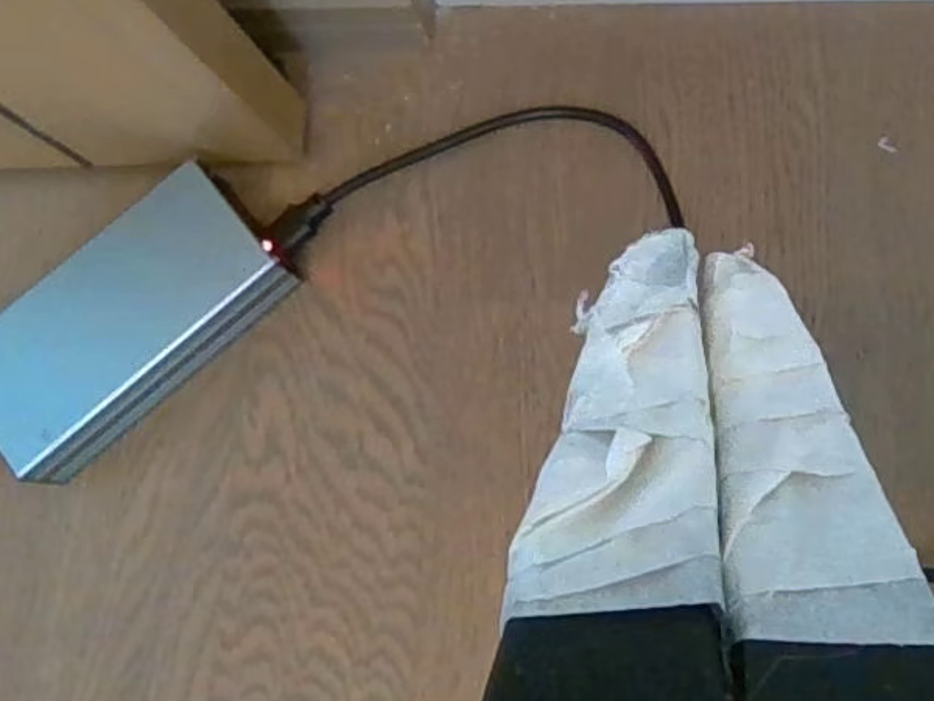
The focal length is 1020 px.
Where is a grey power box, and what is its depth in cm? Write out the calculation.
Position in the image: (173, 282)
Opposite edges: (64, 262), (169, 392)
Size in pixels = √((169 - 64)² + (392 - 262)²) = 167 px
Physical size ≈ 11.3 cm
Distance = focal length × physical size / size in pixels = 1020 × 11.3 / 167 = 69.0 cm
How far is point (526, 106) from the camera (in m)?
0.747
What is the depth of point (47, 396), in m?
0.667
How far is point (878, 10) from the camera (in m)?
0.741
